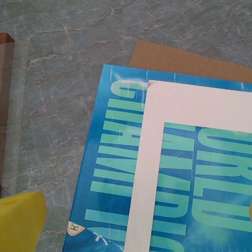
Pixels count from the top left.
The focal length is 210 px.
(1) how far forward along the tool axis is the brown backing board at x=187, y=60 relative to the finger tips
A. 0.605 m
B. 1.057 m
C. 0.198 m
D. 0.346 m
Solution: C. 0.198 m
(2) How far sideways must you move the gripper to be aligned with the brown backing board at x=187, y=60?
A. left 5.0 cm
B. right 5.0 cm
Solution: B. right 5.0 cm
